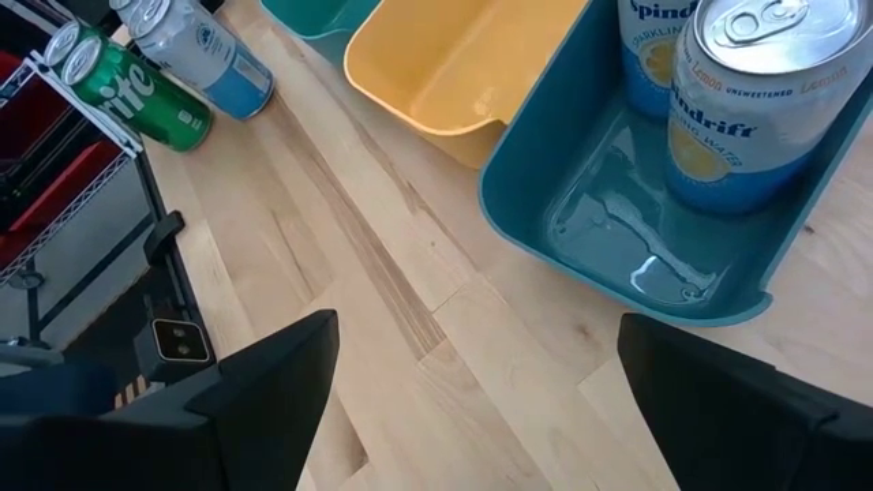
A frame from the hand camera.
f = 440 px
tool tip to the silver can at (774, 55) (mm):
148
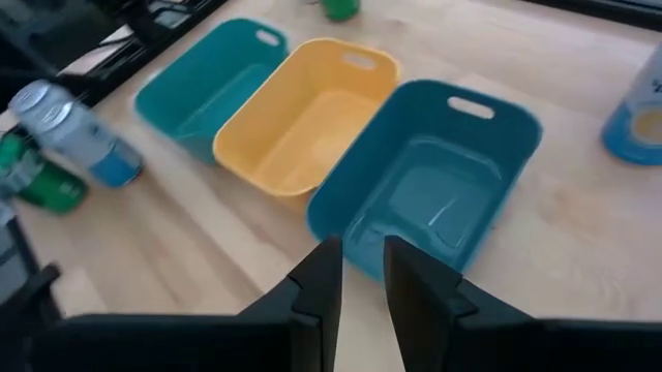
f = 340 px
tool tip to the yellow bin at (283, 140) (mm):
360
